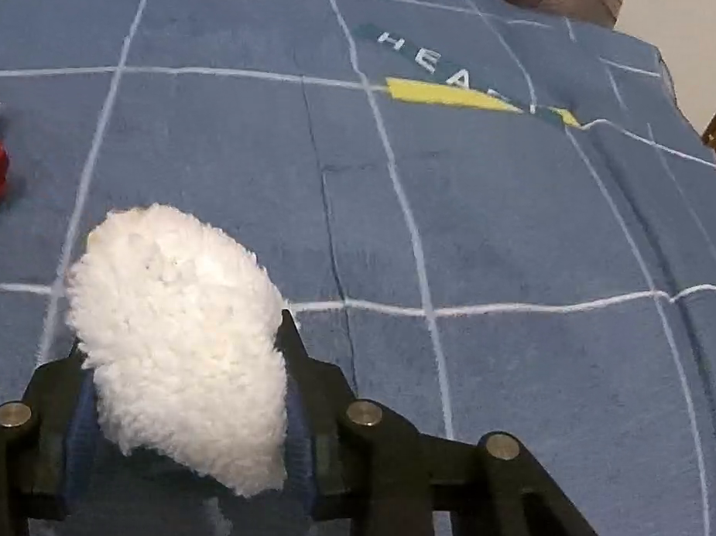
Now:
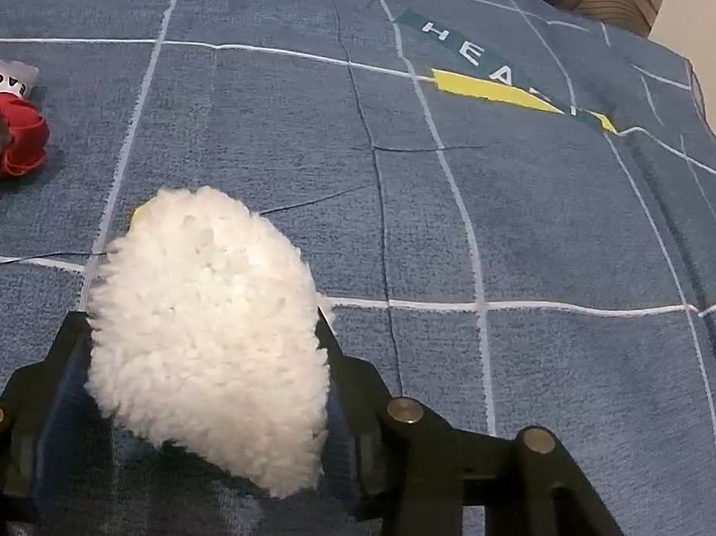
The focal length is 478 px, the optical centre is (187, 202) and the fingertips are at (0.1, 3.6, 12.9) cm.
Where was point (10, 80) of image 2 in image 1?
out of view
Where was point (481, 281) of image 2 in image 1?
[430, 287]
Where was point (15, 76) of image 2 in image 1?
out of view
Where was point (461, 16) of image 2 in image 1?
[418, 23]
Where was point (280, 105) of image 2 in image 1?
[236, 123]
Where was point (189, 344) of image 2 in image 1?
[146, 354]
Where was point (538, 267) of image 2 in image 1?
[490, 269]
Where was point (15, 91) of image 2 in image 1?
out of view
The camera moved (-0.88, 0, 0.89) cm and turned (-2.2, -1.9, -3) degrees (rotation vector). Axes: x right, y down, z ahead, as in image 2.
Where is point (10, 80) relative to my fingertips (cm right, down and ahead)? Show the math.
Same point in image 1: out of view, so can't triangulate
Depth ≈ 16.4 cm
Right of the camera ≈ -6.5 cm
Down from the camera ≈ -4.5 cm
Offset = (right, down, depth) − fingertips = (-6.5, -4.5, 16.4) − (0.1, 3.6, 12.9) = (-6.6, -8.1, 3.5) cm
Between the fingers? no
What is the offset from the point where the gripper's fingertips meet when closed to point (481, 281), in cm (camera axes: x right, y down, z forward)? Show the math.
Same point in image 1: (430, 287)
Lens distortion: too large to triangulate
Depth ≈ 13.4 cm
Right of the camera ≈ 9.7 cm
Down from the camera ≈ 2.6 cm
Offset = (right, down, depth) − fingertips = (9.7, 2.6, 13.4) − (0.1, 3.6, 12.9) = (9.6, -1.0, 0.5) cm
Between the fingers? no
